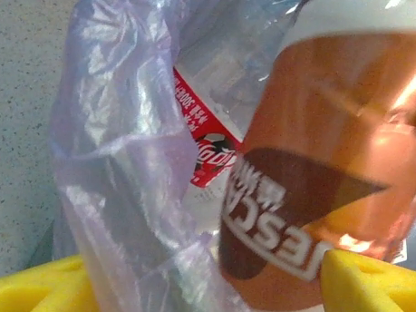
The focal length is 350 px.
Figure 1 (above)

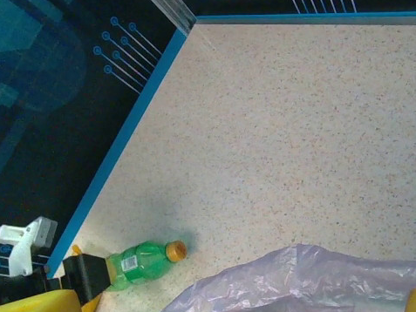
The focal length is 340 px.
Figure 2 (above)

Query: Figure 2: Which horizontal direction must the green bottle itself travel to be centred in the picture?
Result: right
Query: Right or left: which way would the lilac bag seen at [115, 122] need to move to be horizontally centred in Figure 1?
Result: right
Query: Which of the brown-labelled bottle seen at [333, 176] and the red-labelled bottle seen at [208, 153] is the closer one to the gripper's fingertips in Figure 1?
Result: the brown-labelled bottle
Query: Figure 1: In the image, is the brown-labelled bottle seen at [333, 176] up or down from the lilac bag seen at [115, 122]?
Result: down
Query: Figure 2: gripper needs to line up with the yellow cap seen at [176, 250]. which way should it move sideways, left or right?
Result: left
